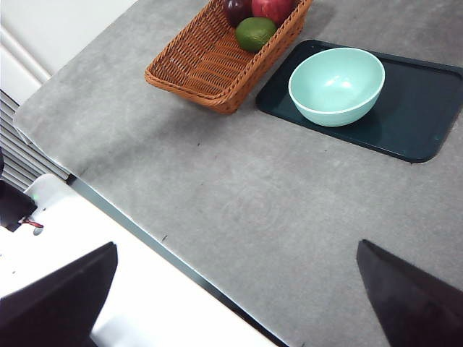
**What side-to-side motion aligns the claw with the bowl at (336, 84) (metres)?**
Right: 0.146 metres.

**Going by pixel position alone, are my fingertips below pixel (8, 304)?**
No.

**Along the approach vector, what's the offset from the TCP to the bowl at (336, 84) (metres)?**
About 0.390 metres.

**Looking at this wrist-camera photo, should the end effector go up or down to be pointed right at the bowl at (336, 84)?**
Up.

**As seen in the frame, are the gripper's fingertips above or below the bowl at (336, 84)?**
Below.

